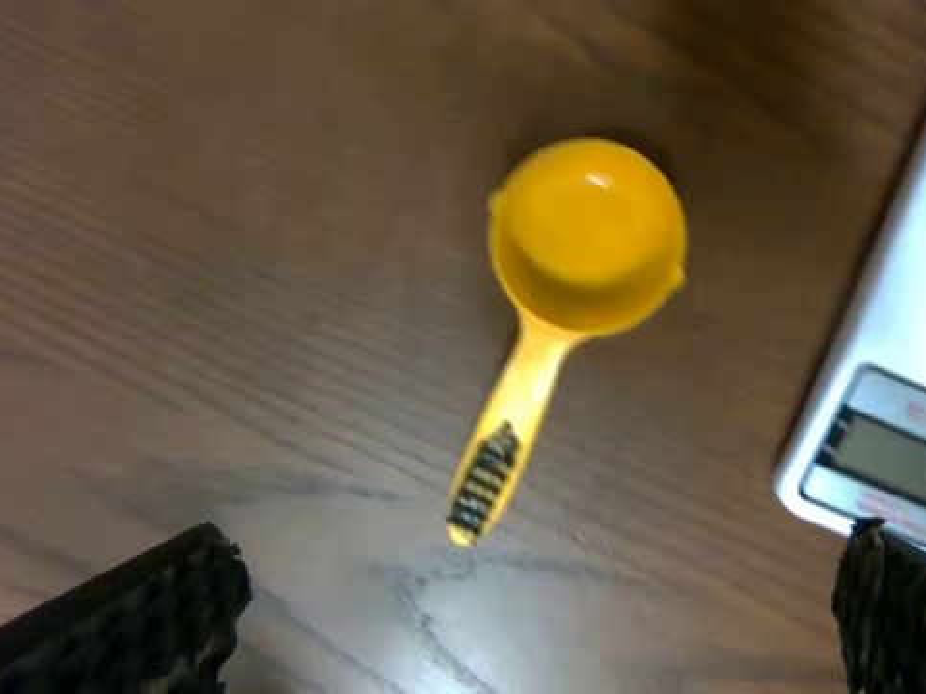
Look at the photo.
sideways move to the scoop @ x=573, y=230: Right: 1.2 centimeters
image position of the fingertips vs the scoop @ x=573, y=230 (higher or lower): Lower
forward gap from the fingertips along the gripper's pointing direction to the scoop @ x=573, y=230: 15.9 centimeters
